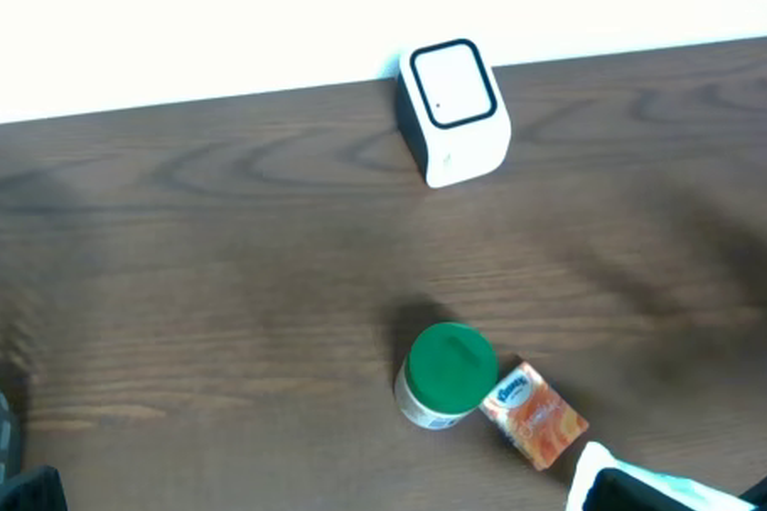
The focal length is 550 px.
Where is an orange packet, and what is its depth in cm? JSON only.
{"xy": [525, 405], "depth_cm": 44.9}
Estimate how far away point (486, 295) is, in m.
0.522
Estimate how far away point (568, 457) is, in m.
0.463
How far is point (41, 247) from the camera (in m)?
0.541
